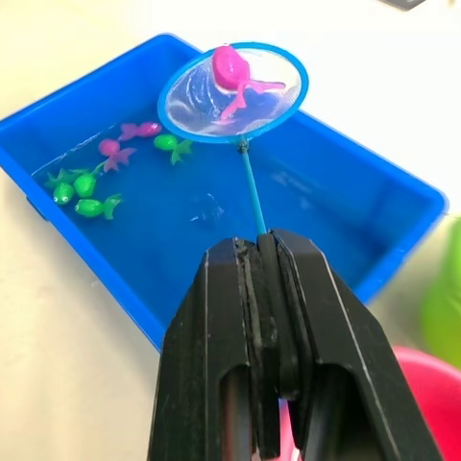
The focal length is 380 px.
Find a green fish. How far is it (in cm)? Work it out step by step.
Location: (87, 206)
Opposite edges: (76, 212), (114, 206)
Apparent size = sqrt((114 - 76)^2 + (212 - 206)^2) = 38 px
Real size ≈ 3.0 cm
Depth = focal length * real size / apparent size = 380 * 3.0 / 38 = 30.0 cm
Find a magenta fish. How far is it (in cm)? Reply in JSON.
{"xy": [110, 149], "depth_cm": 34.0}
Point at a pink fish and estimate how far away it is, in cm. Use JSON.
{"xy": [230, 67], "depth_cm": 19.2}
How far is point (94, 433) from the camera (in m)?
0.239
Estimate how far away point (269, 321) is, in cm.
6.4
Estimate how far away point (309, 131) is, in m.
0.282
